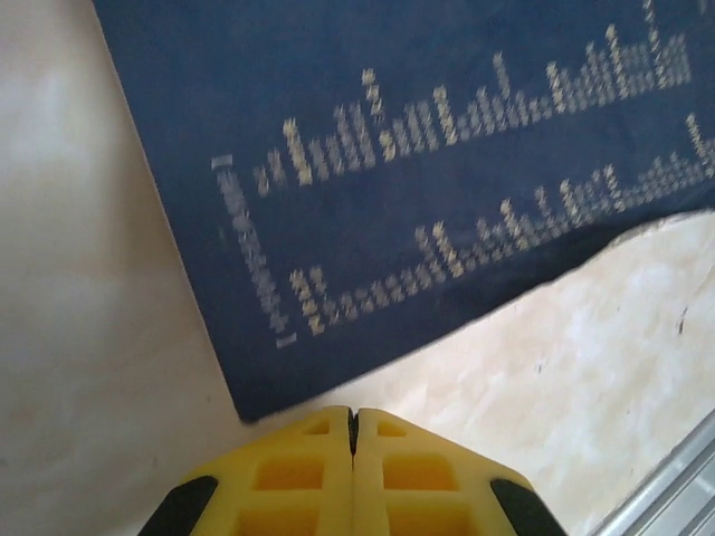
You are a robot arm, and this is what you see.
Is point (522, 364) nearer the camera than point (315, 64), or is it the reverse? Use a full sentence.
Between point (522, 364) and point (315, 64), the one more in the foreground is point (315, 64).

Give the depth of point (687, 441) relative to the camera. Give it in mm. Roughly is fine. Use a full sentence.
Point (687, 441) lies at roughly 170 mm from the camera.

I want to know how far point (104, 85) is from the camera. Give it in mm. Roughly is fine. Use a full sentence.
Point (104, 85) is at a depth of 75 mm.

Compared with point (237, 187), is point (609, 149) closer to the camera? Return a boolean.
False

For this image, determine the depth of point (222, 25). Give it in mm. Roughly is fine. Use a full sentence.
Measured from the camera, point (222, 25) is 77 mm away.

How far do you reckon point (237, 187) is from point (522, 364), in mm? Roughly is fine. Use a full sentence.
As the crow flies, point (237, 187) to point (522, 364) is 94 mm.

